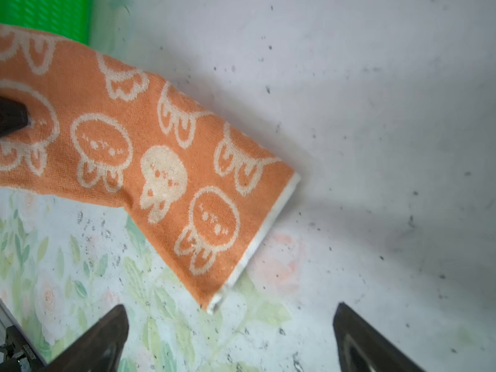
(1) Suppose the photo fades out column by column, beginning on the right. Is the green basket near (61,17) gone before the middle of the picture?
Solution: no
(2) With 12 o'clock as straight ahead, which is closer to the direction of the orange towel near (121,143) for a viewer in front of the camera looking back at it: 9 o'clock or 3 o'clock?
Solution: 3 o'clock
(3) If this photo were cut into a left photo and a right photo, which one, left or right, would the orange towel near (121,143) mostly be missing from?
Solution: right
